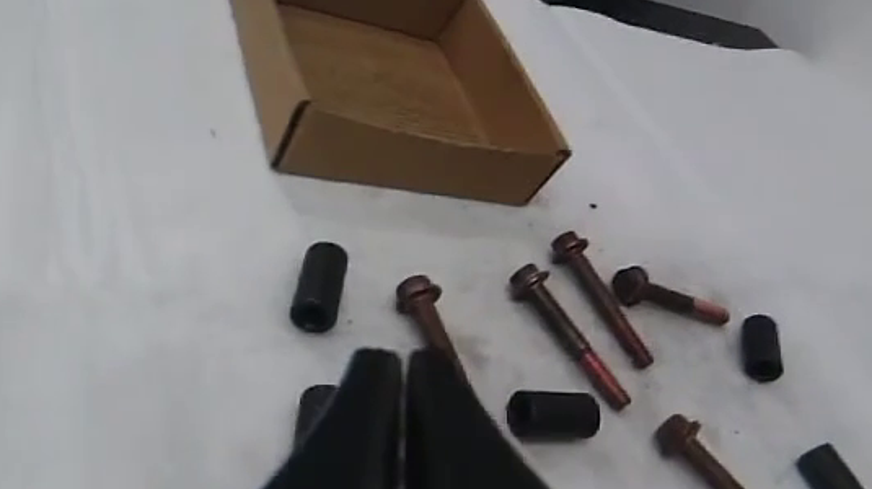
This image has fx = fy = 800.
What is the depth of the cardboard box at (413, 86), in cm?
41.8
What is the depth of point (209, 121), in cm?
36.6
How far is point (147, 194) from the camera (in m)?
0.315
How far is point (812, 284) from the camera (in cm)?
51.7
